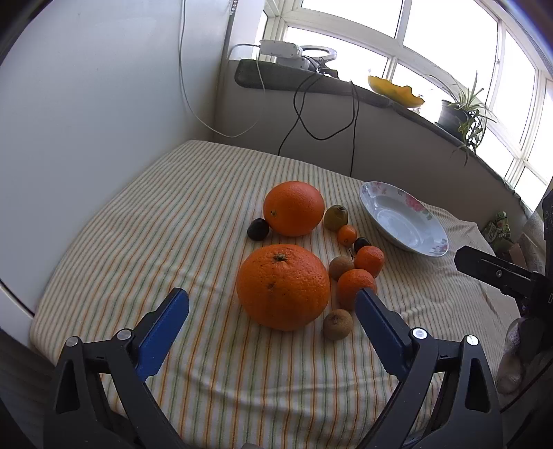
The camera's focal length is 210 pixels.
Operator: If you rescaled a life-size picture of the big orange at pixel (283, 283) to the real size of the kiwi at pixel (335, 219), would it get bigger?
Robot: no
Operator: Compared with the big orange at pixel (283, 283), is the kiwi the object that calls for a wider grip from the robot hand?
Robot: no
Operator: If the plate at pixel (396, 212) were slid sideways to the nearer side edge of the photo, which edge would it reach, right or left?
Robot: right
